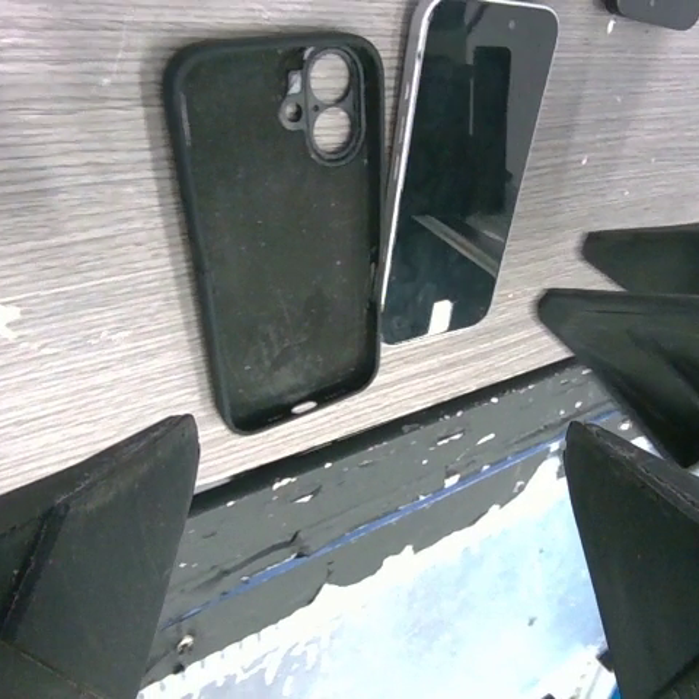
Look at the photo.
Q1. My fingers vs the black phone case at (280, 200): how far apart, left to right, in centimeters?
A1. It's 3.7 cm left.

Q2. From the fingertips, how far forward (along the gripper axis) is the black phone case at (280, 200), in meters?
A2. Roughly 0.108 m.

